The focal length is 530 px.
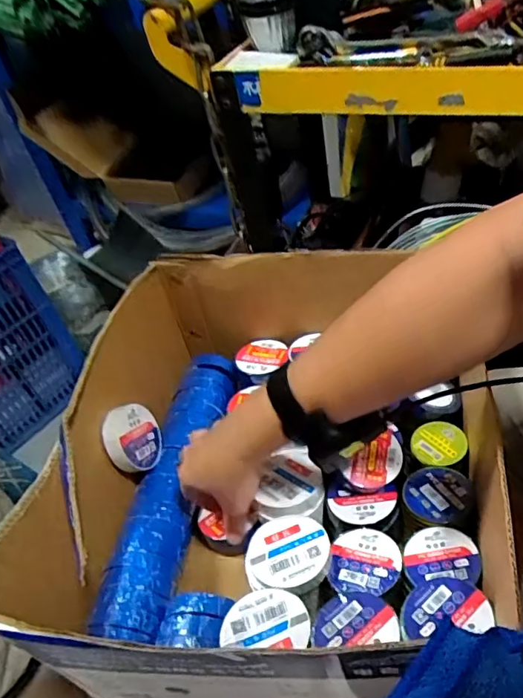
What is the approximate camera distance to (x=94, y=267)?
165.3 cm

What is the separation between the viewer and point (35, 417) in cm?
136.1

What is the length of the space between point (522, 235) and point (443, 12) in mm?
601

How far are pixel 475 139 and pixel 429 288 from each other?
1.075 meters

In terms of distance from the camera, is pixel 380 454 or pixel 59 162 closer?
pixel 380 454

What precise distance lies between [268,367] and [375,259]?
177mm

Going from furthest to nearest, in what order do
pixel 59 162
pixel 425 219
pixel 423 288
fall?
pixel 59 162 > pixel 425 219 > pixel 423 288

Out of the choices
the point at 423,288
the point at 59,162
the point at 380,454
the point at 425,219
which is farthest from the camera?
the point at 59,162

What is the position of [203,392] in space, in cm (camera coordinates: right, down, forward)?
(-5.8, 5.8, 63.1)

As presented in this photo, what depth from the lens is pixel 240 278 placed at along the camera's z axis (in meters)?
0.650

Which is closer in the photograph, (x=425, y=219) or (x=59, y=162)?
(x=425, y=219)

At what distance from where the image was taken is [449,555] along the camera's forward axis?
41.7cm

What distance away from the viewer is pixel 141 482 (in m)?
0.558

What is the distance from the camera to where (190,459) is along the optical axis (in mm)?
490

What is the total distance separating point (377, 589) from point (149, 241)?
4.233 feet

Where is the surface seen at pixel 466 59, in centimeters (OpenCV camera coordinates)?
(25.2, -33.2, 66.8)

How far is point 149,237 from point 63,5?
0.475 metres

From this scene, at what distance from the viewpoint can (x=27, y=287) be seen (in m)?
1.266

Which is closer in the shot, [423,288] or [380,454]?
[423,288]

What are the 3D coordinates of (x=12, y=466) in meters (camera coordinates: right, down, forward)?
(-0.378, 0.200, 0.907)

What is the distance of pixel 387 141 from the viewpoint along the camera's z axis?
132.7 cm

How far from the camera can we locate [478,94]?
0.651 meters

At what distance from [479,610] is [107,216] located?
5.398 feet
